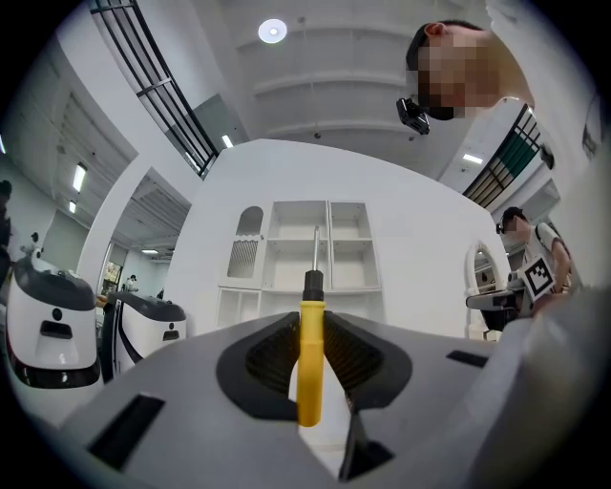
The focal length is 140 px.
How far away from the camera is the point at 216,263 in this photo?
47.50 inches

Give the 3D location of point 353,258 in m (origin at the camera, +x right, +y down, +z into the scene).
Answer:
(0.350, 0.115, 1.066)

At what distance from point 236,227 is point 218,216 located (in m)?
0.73

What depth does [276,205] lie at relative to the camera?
1054 millimetres

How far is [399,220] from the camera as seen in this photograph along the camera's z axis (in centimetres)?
115.8

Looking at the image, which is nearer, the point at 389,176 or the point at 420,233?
the point at 420,233

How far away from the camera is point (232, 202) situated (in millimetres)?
1490

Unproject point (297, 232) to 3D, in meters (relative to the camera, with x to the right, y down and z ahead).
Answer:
(-0.087, -0.089, 1.183)

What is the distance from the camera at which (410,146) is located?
370.4cm

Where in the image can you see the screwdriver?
(309, 369)

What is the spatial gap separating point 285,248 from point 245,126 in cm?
364.9

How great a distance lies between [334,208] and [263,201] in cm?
53.6

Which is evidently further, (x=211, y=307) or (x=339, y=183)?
(x=339, y=183)

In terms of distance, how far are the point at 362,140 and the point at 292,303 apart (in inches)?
200.33

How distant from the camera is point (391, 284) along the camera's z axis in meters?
0.96

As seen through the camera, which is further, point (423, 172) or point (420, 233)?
point (423, 172)

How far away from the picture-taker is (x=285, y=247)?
1012 mm

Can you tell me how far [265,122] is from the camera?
3566 millimetres
